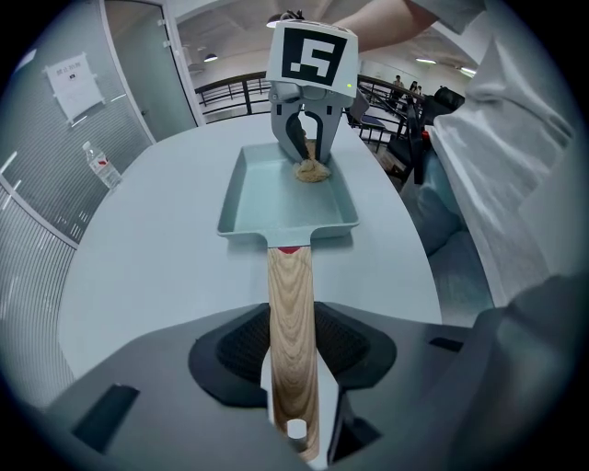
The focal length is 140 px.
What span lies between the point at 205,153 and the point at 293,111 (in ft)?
0.768

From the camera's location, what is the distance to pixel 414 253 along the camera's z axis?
5.65 inches

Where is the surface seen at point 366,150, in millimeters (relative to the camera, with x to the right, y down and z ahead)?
(171, -194, 257)

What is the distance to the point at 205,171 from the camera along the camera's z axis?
22.9 cm

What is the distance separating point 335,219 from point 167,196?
29.5cm

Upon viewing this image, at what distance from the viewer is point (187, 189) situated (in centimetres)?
20.8

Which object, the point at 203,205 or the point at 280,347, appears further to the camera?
the point at 203,205

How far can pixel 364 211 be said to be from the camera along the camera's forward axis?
0.179 m

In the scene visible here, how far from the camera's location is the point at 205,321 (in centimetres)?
11.3

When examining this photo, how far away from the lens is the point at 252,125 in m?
0.314

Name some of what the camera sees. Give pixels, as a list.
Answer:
- water bottle [100,166]
- glass wall [36,240]

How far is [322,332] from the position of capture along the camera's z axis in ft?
0.272

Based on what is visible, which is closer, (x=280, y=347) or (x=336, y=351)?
(x=336, y=351)

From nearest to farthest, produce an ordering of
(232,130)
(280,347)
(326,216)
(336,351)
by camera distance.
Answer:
1. (336,351)
2. (280,347)
3. (326,216)
4. (232,130)

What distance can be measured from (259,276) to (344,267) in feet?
0.294

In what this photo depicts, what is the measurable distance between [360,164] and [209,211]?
277 millimetres

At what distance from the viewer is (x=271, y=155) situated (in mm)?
229

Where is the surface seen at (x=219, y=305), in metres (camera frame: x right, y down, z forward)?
(-0.071, 0.069, 0.121)
